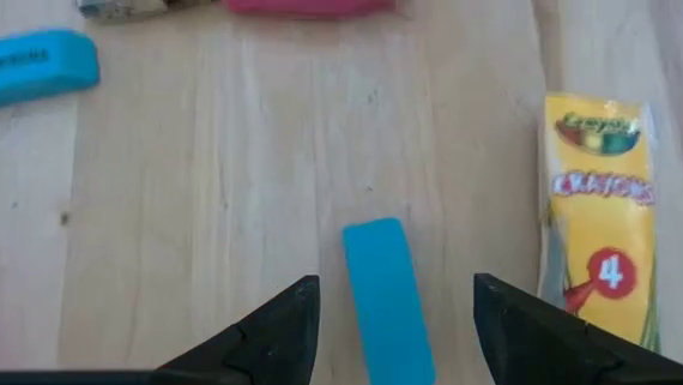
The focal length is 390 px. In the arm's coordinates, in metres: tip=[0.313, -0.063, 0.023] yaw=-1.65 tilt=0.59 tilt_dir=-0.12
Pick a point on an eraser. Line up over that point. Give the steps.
Eraser: at (387, 305)
Where the gripper would land: (385, 293)
Offset right in the image: about 0.000 m
Offset up in the image: about -0.004 m
Image right, in the arm's axes = (cos(yaw), sin(yaw)) = (cos(-1.65), sin(-1.65)) = (-0.079, -0.997)
Image up, in the arm's axes = (-sin(yaw), cos(yaw)) = (0.997, -0.079)
Move = offset right * image right + offset up * image up = 0.000 * (-0.079, -0.997) + (-0.004) * (0.997, -0.079) = (-0.004, 0.000) m
Goal = tip + move = (0.313, -0.063) + (-0.004, 0.000) = (0.309, -0.063) m
Distance to move = sqrt((-0.004)^2 + 0.000^2) = 0.004 m
Already lined up (within 0.02 m)? 0.004 < 0.02, so yes
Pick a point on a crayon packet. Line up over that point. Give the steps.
Crayon packet: at (603, 214)
Where the gripper would land: (385, 293)
Offset right in the image: about 0.073 m
Offset up in the image: about 0.025 m
Image right, in the arm's axes = (cos(yaw), sin(yaw)) = (cos(-1.65), sin(-1.65)) = (-0.079, -0.997)
Image up, in the arm's axes = (-sin(yaw), cos(yaw)) = (0.997, -0.079)
Move = offset right * image right + offset up * image up = 0.073 * (-0.079, -0.997) + 0.025 * (0.997, -0.079) = (0.019, -0.075) m
Goal = tip + move = (0.313, -0.063) + (0.019, -0.075) = (0.332, -0.138) m
Distance to move = sqrt(0.019^2 + (-0.075)^2) = 0.077 m
Already lined up (within 0.02 m)? 0.077 >= 0.02, so no
